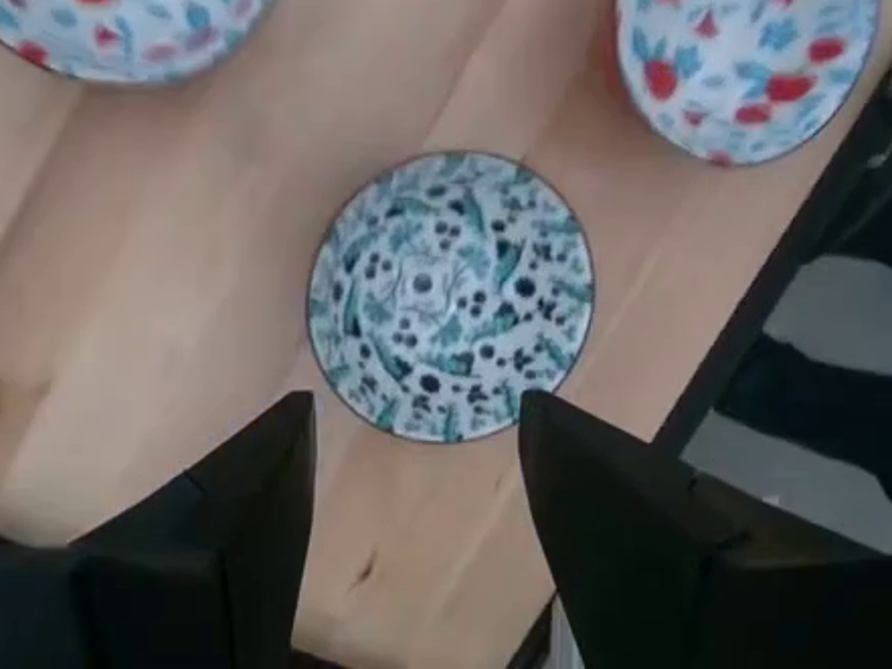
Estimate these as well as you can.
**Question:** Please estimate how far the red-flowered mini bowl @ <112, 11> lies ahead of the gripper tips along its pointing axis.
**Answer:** 18.6 cm.

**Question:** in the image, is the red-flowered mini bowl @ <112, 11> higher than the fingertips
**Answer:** Yes.

